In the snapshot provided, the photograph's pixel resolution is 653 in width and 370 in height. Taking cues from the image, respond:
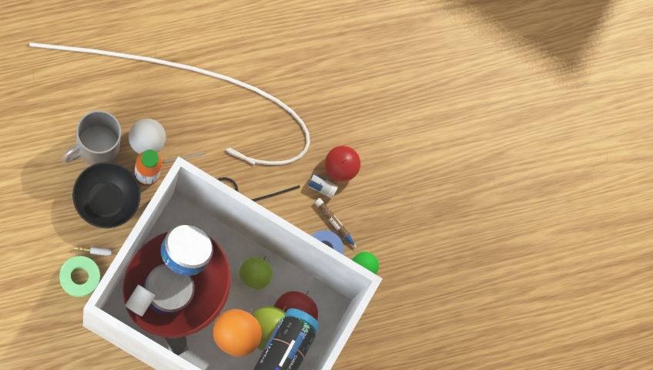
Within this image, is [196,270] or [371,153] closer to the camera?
[196,270]

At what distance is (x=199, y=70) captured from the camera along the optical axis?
3.107 meters

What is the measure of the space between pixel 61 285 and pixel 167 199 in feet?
0.783

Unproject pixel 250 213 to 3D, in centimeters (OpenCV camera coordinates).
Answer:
(-12.9, 4.9, 288.5)

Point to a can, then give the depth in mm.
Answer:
(169, 290), 2901 mm

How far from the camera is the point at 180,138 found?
10.112ft

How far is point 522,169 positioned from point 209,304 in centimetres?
66.0

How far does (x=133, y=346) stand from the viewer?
2868 millimetres

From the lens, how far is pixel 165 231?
9.970 feet

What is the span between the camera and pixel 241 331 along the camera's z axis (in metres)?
2.832

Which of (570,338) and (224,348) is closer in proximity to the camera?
(224,348)

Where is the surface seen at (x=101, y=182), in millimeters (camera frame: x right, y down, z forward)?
(-403, -5, 3039)

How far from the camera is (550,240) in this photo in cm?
314.3

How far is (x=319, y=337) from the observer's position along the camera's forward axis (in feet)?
9.970

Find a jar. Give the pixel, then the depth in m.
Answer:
(289, 342), 2.831 m

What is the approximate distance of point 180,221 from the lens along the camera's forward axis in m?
3.047

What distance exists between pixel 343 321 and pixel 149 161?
438 millimetres

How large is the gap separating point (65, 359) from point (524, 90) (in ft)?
3.238

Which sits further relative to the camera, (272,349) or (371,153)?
(371,153)
